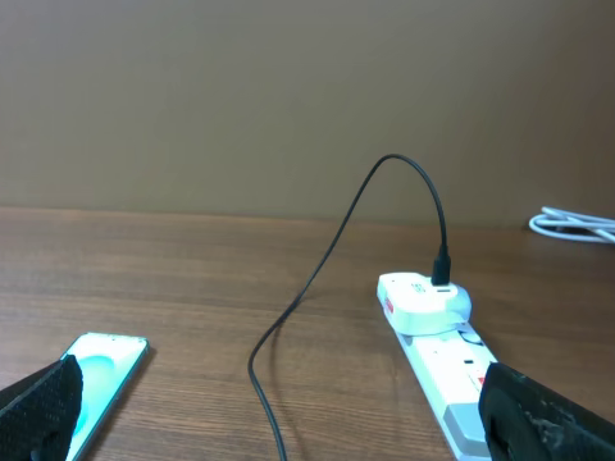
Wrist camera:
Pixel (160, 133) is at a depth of 599mm.
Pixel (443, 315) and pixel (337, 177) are 310mm apart.
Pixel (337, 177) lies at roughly 620mm from the camera.
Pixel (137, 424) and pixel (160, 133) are 425mm apart.
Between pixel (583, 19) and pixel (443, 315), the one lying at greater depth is pixel (583, 19).
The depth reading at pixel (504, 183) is 616mm.
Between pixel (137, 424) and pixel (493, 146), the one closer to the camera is pixel (137, 424).
